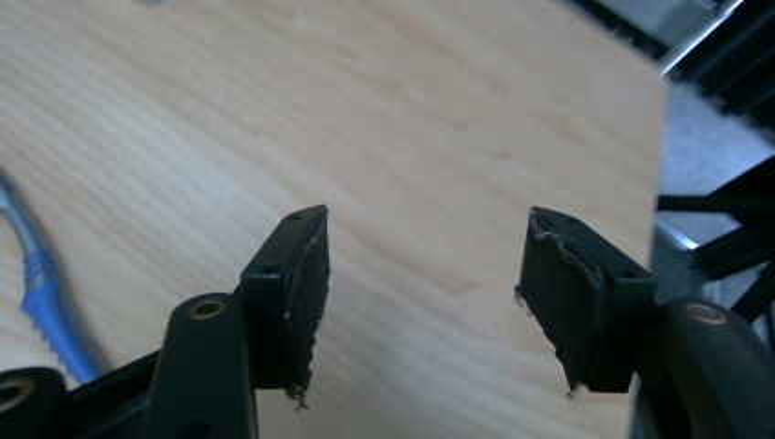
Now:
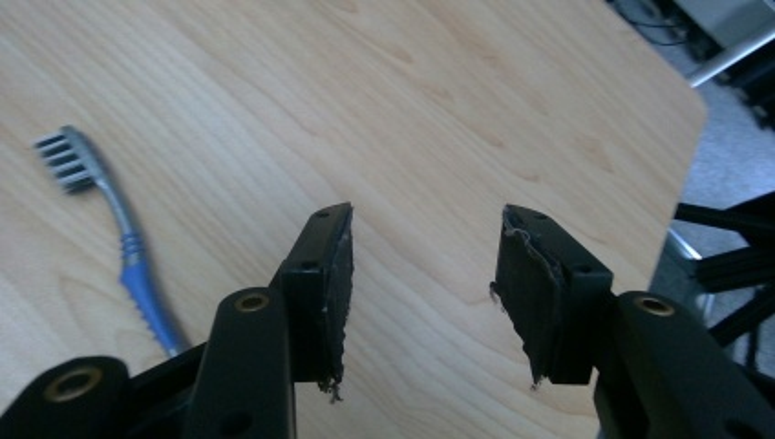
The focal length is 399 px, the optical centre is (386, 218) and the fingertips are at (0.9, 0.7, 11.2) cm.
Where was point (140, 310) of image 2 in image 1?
[47, 339]
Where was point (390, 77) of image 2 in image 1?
[336, 73]
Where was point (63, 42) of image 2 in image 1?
out of view
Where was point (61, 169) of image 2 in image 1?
out of view
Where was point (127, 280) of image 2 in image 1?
[30, 306]
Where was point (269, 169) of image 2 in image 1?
[209, 172]
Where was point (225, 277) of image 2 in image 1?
[163, 292]
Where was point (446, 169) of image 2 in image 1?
[408, 155]
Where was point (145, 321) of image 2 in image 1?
[53, 352]
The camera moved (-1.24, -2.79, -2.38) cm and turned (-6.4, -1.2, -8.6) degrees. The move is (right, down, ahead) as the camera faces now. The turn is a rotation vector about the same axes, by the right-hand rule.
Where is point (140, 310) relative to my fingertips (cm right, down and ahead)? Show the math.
Same point in image 1: (47, 339)
Lens distortion: small
Corrected for the turn = (47, 339) rotated by (6.4, 1.2, 8.6) degrees = (57, 241)
Parallax in x = 57 - 140 = -83 px
Pixels from centre = 57 - 386 = -329 px
Depth = (focal length * move right - pixels from centre * move ahead) / parallax = (399 * (-1.24) - (-329) * (-2.38)) / (-83) = (-494.76 - 783.02) / (-83) = -1277.78 / (-83) = 15.4 cm
Right of the camera = (x - centre x) * depth / focal length = (140 - 386) * 15.4 / 399 = -9.5 cm
Down from the camera = (y - centre y) * depth / focal length = (310 - 218) * 15.4 / 399 = 3.6 cm
From the fingertips = (right, down, depth) - fingertips = (-9.5, 3.6, 15.4) - (0.9, 0.7, 11.2) = (-10.4, 2.9, 4.2) cm
Would the fingertips close on that exact spot? no
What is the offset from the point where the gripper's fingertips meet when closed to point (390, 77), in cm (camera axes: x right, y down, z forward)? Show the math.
Same point in image 1: (336, 73)
Lens distortion: small
Corrected for the turn = (336, 73) rotated by (6.4, 1.2, 8.6) degrees = (369, 15)
Parallax in y = 15 - 77 = -62 px
Pixels from centre = 15 - 218 = -203 px
Depth = (focal length * move down - pixels from centre * move ahead) / parallax = (399 * (-2.79) - (-203) * (-2.38)) / (-62) = (-1113.21 - 483.14) / (-62) = -1596.35 / (-62) = 25.7 cm
Right of the camera = (x - centre x) * depth / focal length = (390 - 386) * 25.7 / 399 = 0.3 cm
Down from the camera = (y - centre y) * depth / focal length = (77 - 218) * 25.7 / 399 = -9.1 cm
From the fingertips = (right, down, depth) - fingertips = (0.3, -9.1, 25.7) - (0.9, 0.7, 11.2) = (-0.6, -9.8, 14.5) cm
Would the fingertips close on that exact spot? no
